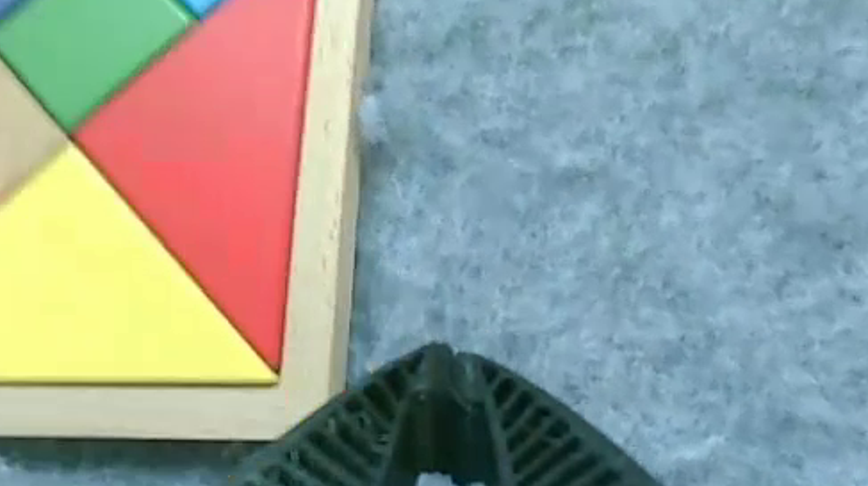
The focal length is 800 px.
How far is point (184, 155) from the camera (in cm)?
15.9
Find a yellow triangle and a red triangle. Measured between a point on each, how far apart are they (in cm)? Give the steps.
Yellow triangle: pixel (63, 291), depth ≈ 15.4 cm
Red triangle: pixel (196, 143), depth ≈ 15.9 cm
Gap across the image ≈ 3.7 cm
Depth gap = 15.9 - 15.4 = 0.5 cm
Distance = √(gap across the image² + depth gap²) = √(3.7² + 0.5²) = 3.7 cm
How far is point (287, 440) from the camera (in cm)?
9.9
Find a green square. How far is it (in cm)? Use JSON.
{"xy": [82, 36], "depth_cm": 17.0}
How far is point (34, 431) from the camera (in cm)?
14.8
